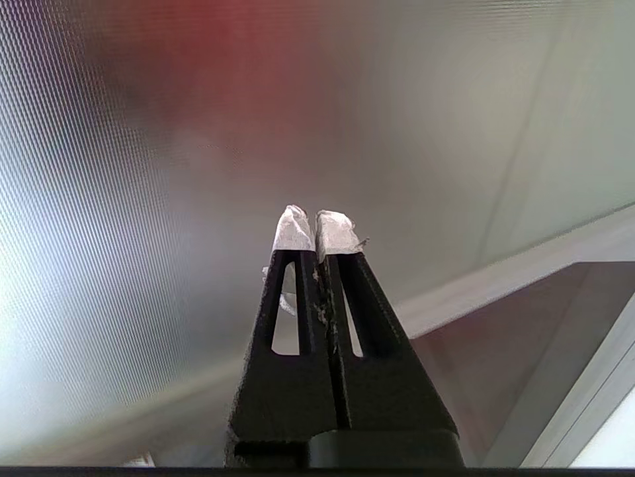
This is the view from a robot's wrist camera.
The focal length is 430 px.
Using depth, how far is the spot at pixel (x=527, y=447) from the spot at pixel (x=632, y=433), in millimetres?
142 mm

Give the 3D distance separating the spot at pixel (x=606, y=325) and the spot at pixel (x=546, y=376). I need it in millimetres.
98 mm

Tell me: the spot at pixel (x=495, y=434) or the spot at pixel (x=583, y=351), which is nearer the camera?
the spot at pixel (x=583, y=351)

Depth reading at the spot at pixel (x=527, y=447), in millimetres?
657 mm

does the camera sit more than 990 mm from the spot at pixel (x=603, y=421)
Reply YES or NO.
NO

How far back from the lens is the spot at pixel (x=606, y=325), in millimetres?
494 mm

From the camera, how far is the spot at pixel (x=546, y=376), in millimetres?
546 mm

